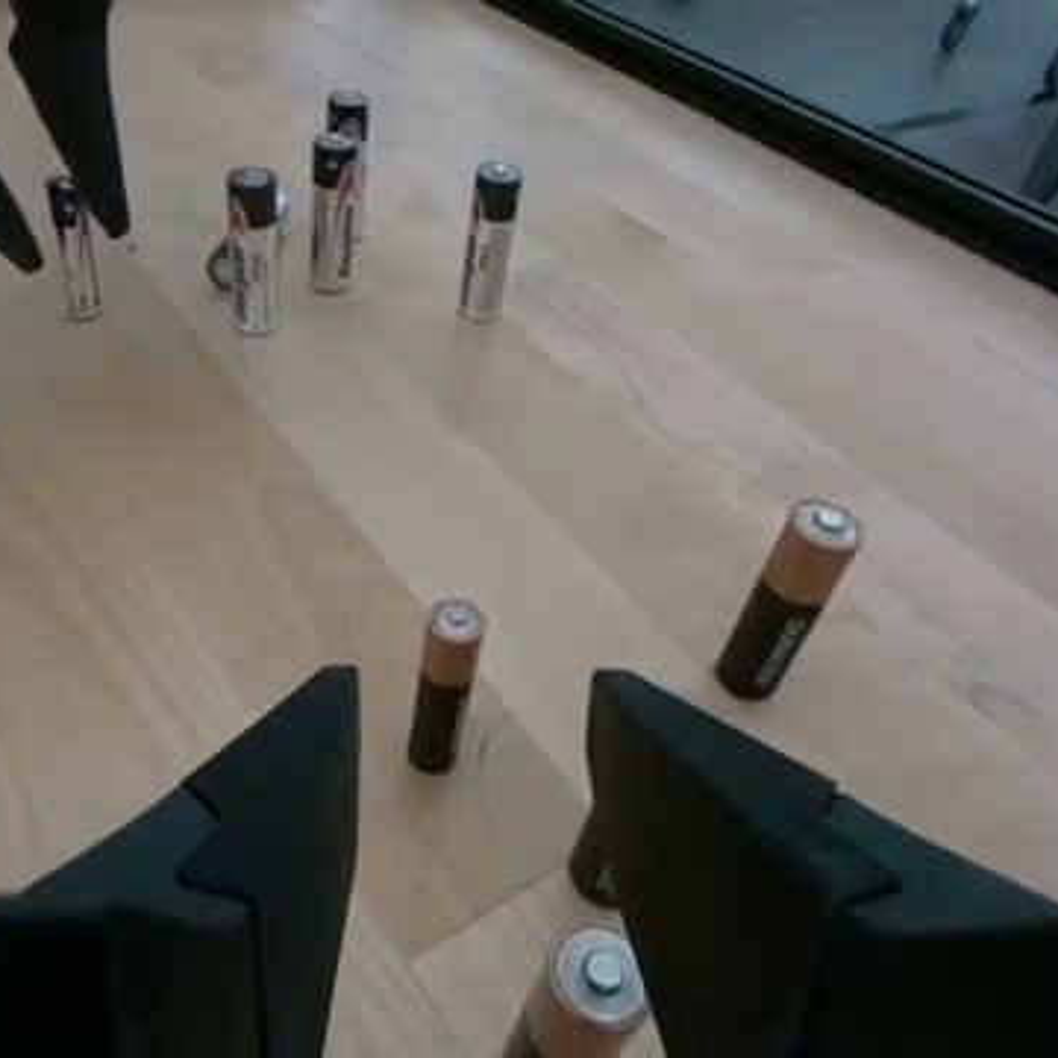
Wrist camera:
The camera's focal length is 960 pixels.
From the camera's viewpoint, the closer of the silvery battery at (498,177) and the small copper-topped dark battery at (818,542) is the small copper-topped dark battery.
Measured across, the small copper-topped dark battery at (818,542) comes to 1.3cm.
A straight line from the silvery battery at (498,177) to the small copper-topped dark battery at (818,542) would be 15.3cm long.
